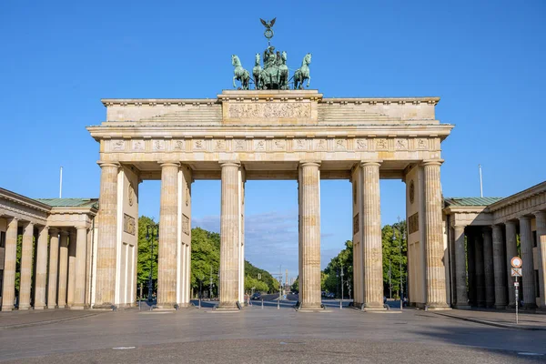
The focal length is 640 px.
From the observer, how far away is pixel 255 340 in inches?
842

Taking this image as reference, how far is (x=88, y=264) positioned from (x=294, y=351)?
39.6m

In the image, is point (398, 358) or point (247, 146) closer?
point (398, 358)

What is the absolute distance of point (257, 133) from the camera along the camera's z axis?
170 ft

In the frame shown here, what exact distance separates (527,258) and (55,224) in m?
37.4

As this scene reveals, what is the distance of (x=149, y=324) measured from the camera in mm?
32281

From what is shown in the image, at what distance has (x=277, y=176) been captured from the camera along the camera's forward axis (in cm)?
5994

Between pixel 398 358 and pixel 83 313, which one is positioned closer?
pixel 398 358

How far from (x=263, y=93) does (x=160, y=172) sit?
12.8 metres

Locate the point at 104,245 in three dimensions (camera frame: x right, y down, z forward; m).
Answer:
(-13.53, 5.07, 51.19)

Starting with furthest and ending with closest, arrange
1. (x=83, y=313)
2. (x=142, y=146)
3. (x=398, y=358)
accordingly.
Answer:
(x=142, y=146)
(x=83, y=313)
(x=398, y=358)

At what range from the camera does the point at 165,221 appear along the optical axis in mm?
51812

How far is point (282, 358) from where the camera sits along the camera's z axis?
16125mm

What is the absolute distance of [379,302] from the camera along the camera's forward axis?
5006cm

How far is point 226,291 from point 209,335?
26.6 m

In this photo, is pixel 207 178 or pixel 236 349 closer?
pixel 236 349

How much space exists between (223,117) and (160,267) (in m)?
13.2

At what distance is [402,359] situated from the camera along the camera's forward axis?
1600 cm

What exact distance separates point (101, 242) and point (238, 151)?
1326 centimetres

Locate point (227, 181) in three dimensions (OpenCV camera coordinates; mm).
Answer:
(-3657, -37, 51844)

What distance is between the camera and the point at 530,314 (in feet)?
132

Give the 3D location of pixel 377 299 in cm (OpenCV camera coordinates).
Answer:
(819, 927, 5022)

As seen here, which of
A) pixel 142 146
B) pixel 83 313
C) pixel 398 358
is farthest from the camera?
pixel 142 146
